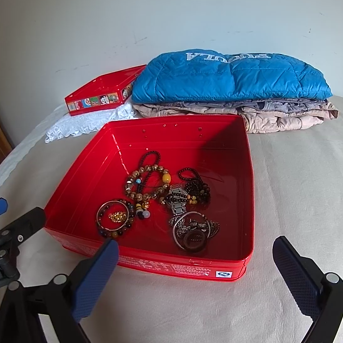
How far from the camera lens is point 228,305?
6.10 inches

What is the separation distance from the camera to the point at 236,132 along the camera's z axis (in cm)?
29.7

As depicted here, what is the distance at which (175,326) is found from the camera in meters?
0.148

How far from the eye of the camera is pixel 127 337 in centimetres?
14.3

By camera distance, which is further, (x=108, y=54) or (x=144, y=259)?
(x=108, y=54)

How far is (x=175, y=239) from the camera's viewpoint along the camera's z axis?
0.222 meters

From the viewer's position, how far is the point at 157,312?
16.3cm

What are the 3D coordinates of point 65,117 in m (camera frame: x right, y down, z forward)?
(-0.370, -0.189, 0.578)

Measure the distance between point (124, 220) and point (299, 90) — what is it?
406 mm

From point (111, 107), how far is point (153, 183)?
1.114 feet

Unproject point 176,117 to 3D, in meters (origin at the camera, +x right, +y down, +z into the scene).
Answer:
(0.007, -0.091, 0.315)

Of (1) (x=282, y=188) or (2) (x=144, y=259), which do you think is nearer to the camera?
(2) (x=144, y=259)

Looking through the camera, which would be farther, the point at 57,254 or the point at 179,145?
the point at 179,145

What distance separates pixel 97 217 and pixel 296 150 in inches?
13.94

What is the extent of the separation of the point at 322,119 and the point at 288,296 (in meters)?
0.414

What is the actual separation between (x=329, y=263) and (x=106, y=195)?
1.110ft

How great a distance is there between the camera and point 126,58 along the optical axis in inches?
25.40

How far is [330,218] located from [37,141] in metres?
0.822

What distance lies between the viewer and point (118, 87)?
0.489m

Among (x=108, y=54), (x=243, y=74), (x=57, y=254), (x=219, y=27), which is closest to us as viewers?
(x=57, y=254)

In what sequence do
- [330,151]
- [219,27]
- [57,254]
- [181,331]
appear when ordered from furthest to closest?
1. [219,27]
2. [330,151]
3. [57,254]
4. [181,331]

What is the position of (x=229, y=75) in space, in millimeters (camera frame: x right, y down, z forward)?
(120, -211, 369)

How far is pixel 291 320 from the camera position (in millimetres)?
122
